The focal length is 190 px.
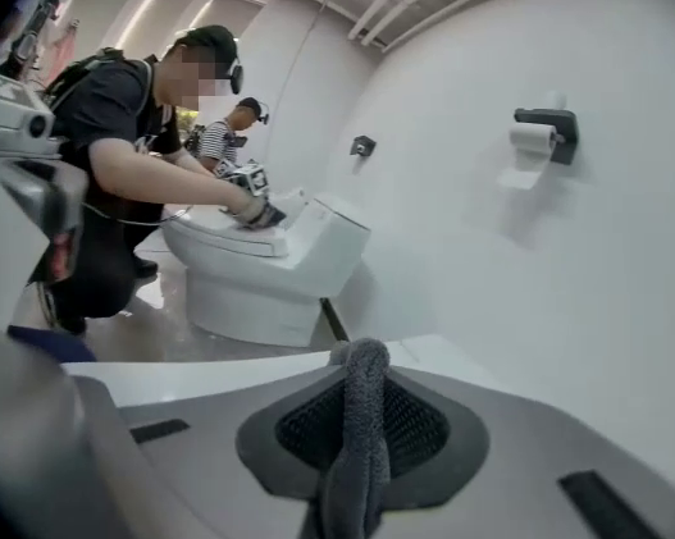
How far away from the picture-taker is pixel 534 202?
32.4 cm

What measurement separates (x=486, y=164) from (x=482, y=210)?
16.8 centimetres

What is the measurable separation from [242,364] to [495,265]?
56.0 centimetres

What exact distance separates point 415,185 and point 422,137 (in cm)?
28.1

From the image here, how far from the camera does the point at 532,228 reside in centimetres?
32.7

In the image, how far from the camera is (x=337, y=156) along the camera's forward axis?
1.80 metres

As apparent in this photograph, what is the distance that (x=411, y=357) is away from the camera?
10.51 inches

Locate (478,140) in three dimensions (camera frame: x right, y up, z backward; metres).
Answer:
(0.476, 0.461, -0.494)

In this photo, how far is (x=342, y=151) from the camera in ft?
5.62

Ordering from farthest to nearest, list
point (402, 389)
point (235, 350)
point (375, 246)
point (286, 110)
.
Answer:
point (286, 110)
point (375, 246)
point (235, 350)
point (402, 389)

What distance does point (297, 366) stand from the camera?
0.20m

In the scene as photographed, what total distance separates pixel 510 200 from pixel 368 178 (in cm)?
89.4

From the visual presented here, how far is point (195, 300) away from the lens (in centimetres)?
69.1

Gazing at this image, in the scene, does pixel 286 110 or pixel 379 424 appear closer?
pixel 379 424

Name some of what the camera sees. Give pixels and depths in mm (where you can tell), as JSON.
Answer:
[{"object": "cloth", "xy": [359, 444], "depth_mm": 74}, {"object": "toilet paper holder", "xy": [546, 132]}]

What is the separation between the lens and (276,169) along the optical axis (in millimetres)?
1980

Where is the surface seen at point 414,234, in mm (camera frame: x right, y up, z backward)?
(292, 134, -696)

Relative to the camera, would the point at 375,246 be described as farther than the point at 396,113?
No
